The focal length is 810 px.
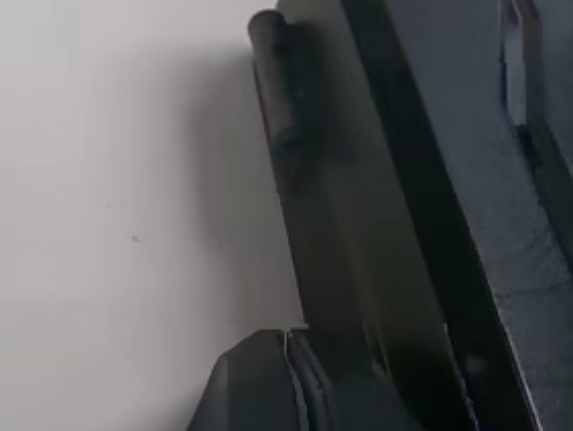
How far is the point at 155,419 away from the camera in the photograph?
0.092 m

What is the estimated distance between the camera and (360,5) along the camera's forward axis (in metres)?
0.114

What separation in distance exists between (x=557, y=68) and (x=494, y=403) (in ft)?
0.201

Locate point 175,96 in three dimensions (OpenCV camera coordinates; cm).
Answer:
(-1.8, -1.9, 12.8)

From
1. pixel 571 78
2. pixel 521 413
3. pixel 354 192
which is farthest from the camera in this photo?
pixel 571 78

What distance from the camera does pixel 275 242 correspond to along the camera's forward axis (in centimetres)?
12.0

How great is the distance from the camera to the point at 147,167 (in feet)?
0.383

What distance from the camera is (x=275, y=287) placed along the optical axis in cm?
11.4

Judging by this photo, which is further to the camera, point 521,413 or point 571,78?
point 571,78

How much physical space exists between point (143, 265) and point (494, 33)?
0.197 feet

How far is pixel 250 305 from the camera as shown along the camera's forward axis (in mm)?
110

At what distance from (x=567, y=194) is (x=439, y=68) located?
0.023 meters

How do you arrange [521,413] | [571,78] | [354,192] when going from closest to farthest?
[521,413] < [354,192] < [571,78]

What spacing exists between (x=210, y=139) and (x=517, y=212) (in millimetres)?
50

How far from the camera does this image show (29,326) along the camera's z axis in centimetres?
9.3

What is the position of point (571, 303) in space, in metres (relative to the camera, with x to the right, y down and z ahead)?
(0.031, 0.010, 0.089)

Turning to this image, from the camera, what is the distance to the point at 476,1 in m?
0.125

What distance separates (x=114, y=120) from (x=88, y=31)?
0.74 inches

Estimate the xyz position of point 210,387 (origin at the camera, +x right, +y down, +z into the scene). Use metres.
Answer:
(-0.008, 0.018, 0.081)

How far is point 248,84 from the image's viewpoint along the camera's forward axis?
0.139 meters

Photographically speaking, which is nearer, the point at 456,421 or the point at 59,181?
the point at 456,421

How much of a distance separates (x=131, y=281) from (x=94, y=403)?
1.9cm
